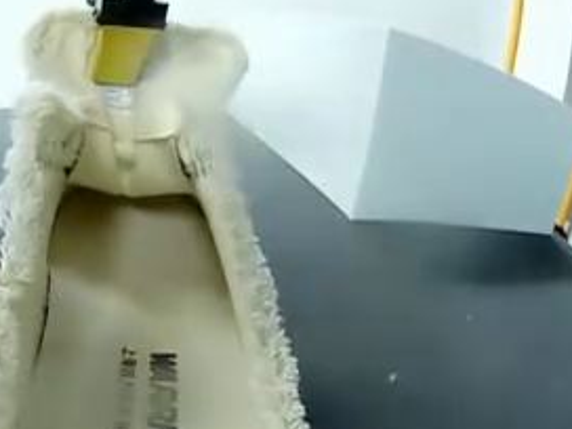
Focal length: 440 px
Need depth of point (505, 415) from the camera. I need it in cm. about 17.8cm
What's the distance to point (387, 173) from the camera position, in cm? about 32.6cm
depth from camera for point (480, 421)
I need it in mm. about 171mm
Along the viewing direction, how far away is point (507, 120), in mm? about 349mm
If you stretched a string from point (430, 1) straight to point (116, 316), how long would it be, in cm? about 173.8cm
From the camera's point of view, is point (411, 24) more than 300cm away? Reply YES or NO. NO
